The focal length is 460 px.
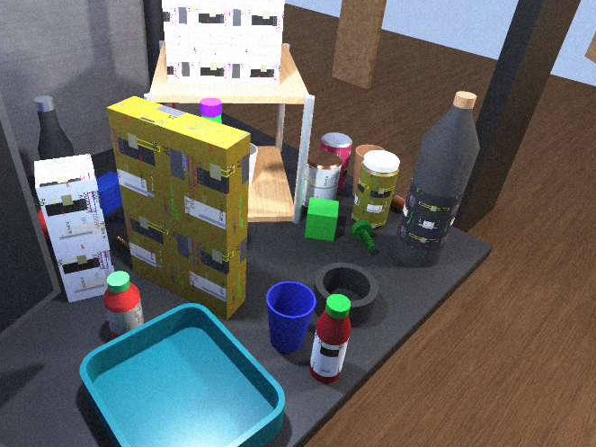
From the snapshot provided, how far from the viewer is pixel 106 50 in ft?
3.536

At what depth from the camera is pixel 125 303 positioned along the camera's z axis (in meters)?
0.627

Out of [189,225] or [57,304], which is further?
[57,304]

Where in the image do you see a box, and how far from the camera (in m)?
[75,224], 0.642 m

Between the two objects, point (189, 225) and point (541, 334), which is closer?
point (189, 225)

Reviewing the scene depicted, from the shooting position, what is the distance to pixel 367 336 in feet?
2.373

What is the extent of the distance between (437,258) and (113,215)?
630 millimetres

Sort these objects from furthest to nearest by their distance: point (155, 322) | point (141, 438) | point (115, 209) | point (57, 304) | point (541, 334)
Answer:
1. point (541, 334)
2. point (115, 209)
3. point (57, 304)
4. point (155, 322)
5. point (141, 438)

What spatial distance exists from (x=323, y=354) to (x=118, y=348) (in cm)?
27.8

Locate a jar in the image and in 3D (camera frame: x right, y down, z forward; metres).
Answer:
[375, 187], at (0.144, -0.068, 0.886)

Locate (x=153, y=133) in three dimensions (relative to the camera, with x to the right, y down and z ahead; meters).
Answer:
(-0.188, -0.116, 0.588)

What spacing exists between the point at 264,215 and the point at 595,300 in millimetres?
1739

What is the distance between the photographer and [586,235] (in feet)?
7.919

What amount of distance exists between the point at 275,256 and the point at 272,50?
1.181ft

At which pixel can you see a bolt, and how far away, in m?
(363, 233), 0.894 m

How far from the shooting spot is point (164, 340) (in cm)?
67.4

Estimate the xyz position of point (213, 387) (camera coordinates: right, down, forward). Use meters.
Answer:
(-0.115, 0.222, 0.621)

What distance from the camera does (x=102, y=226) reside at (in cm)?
66.3

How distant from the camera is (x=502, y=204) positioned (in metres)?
2.577

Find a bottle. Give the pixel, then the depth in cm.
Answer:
(331, 340), 59.5 cm

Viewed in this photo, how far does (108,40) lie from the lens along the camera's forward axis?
3.512 ft
